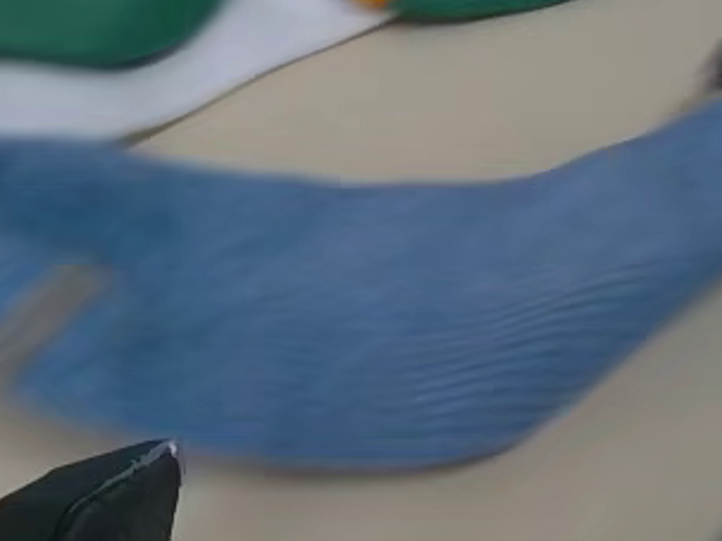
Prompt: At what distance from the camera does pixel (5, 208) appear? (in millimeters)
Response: 180

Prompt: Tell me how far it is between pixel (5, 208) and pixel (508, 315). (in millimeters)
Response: 97

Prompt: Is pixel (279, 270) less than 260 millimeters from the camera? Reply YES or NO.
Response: YES

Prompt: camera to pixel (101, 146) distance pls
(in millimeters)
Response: 202

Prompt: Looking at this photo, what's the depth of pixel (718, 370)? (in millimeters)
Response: 203

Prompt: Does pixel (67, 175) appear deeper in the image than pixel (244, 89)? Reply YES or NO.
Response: NO

